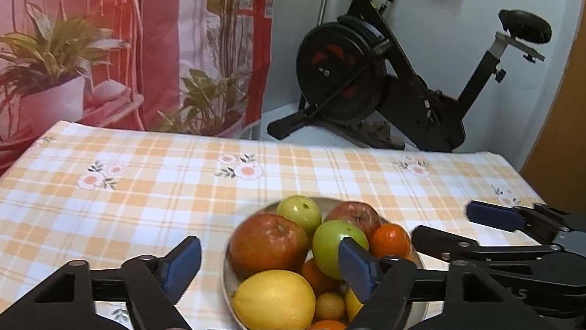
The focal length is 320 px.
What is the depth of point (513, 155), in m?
1.128
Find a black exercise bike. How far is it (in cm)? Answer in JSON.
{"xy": [346, 82], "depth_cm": 132.4}
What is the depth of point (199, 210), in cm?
35.4
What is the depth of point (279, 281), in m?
0.224
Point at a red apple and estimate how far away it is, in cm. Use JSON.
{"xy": [266, 241], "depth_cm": 25.5}
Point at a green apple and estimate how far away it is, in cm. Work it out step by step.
Position in the image: (330, 233)
Edge pixels: (318, 267), (354, 225)
Span in pixels = √((354 − 318)² + (267 − 225)²) = 55 px
Actual span ≈ 4.3 cm
Depth = focal length × actual span ÷ span in pixels = 320 × 4.3 ÷ 55 = 25.0 cm
